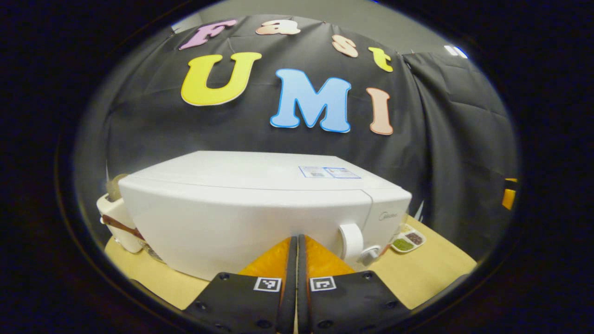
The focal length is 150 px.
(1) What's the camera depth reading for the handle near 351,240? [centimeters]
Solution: Roughly 12.6 centimetres from the viewpoint.
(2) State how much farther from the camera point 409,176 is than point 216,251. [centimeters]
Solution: 59.9 centimetres behind.
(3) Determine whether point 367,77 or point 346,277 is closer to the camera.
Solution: Point 346,277, I think.
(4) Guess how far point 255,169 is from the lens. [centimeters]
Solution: Approximately 22.2 centimetres.
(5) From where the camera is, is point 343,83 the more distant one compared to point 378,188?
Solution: Yep
